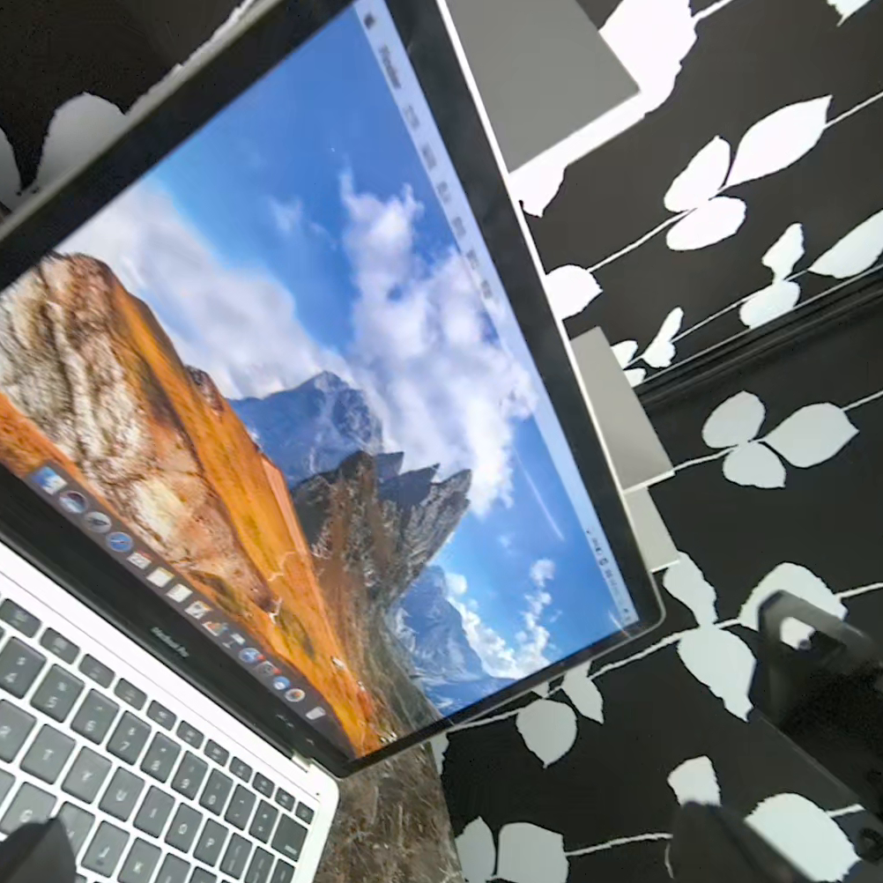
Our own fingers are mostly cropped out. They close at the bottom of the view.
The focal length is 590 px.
fingertip plane to the laptop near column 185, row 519 ... 5.7 inches
sideways offset of the laptop from fingertips ... Left by 2.6 inches
